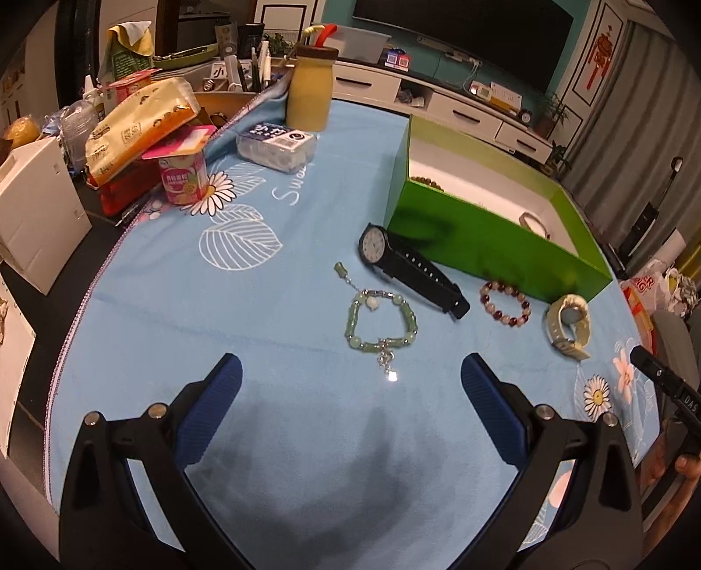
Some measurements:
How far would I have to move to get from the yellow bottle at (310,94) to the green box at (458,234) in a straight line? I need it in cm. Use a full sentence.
As the crow flies, the yellow bottle at (310,94) to the green box at (458,234) is 29.8 cm.
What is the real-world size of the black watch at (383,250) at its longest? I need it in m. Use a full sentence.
Measured end to end, the black watch at (383,250) is approximately 0.107 m.
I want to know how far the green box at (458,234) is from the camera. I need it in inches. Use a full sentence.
The green box at (458,234) appears at a camera distance of 8.5 in.
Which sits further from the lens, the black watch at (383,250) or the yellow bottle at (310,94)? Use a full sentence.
From the camera's viewpoint, the farther of the yellow bottle at (310,94) and the black watch at (383,250) is the yellow bottle.
